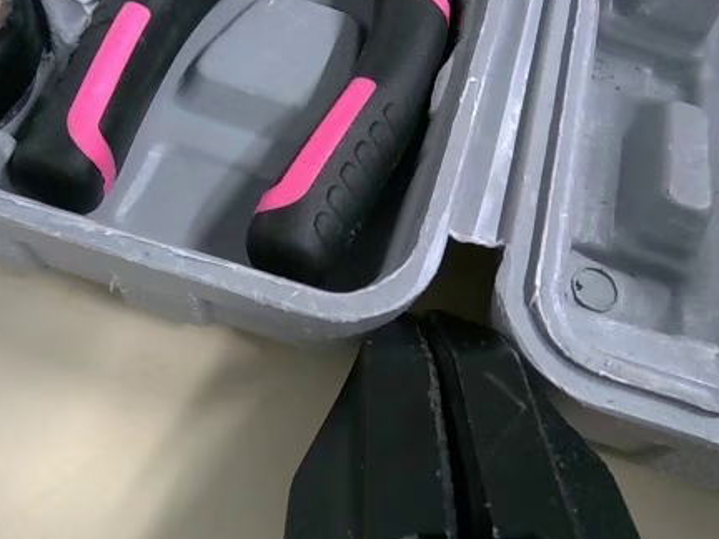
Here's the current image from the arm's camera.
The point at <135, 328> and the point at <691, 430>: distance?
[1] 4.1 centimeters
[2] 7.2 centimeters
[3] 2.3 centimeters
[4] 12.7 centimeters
2
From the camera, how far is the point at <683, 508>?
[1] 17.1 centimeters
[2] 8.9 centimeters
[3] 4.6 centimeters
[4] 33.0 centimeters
2
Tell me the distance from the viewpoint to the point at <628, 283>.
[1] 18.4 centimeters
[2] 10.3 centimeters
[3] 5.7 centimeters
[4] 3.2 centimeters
2
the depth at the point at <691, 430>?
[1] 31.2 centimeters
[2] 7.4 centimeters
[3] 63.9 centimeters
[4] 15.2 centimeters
2
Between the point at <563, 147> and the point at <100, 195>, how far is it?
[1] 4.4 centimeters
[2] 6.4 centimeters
2
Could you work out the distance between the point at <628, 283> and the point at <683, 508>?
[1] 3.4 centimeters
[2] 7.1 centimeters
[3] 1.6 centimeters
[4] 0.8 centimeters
1
